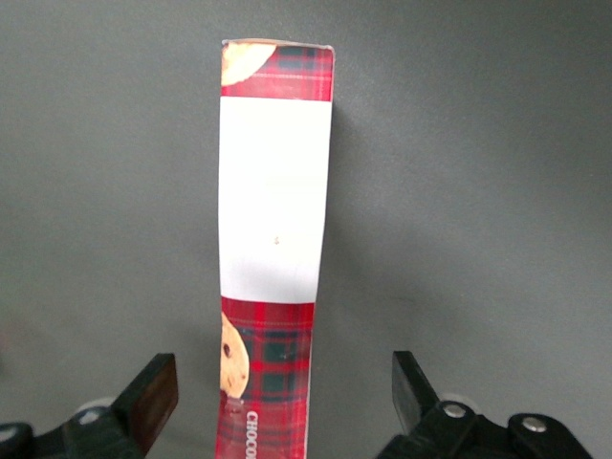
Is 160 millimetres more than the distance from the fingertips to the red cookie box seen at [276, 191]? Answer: yes
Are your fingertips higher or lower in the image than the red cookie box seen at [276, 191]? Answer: lower
